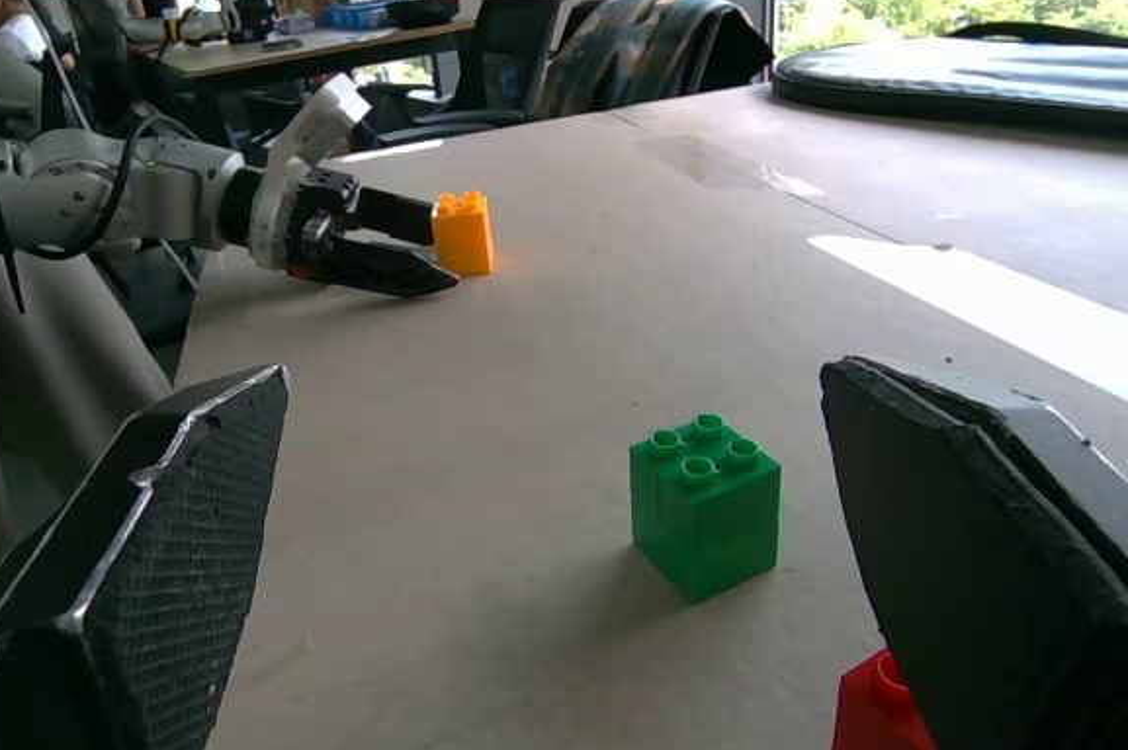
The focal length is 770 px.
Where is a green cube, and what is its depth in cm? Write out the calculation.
Pixel: (704, 485)
Endpoints: (632, 507), (779, 507)
Span in the image = 779 - 632 = 147 px
Actual span ~ 4.1 cm
Distance = focal length * actual span / span in the image = 770 * 4.1 / 147 = 21.5 cm
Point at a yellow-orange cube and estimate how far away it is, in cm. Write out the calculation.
Pixel: (460, 217)
Endpoints: (459, 198), (465, 274)
Span in the image = sqrt((465 - 459)**2 + (274 - 198)**2) = 76 px
Actual span ~ 4.3 cm
Distance = focal length * actual span / span in the image = 770 * 4.3 / 76 = 43.6 cm
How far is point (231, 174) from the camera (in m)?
0.443
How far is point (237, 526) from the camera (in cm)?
8.3
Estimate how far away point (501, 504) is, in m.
0.263
